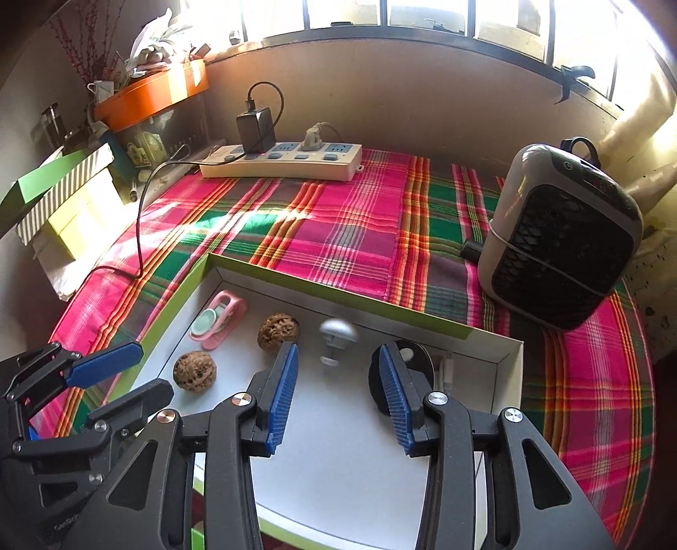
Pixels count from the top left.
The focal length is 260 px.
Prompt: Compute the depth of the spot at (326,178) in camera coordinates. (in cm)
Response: The depth is 32.0 centimeters.

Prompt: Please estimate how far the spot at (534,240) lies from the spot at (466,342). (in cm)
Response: Approximately 8.2 centimeters.

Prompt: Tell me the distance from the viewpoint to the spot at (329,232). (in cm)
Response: I'd say 25.2 centimeters.

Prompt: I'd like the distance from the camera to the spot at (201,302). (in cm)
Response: Approximately 19.9 centimeters.

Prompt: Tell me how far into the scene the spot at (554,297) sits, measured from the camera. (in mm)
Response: Somewhere near 143 millimeters.

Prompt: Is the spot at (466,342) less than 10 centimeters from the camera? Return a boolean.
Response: false

